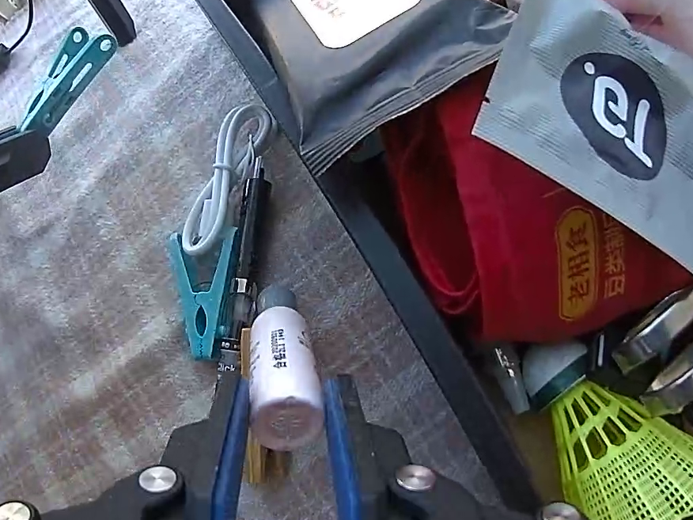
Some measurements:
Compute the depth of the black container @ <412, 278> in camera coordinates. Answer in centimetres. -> 13.4 cm
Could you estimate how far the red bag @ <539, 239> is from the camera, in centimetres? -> 11.7 cm
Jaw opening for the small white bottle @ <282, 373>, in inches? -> 0.7 in
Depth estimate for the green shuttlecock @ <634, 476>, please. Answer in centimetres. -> 9.9 cm
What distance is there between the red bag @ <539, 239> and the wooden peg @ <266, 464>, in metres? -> 0.127 m
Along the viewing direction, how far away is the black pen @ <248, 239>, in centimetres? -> 19.1 cm
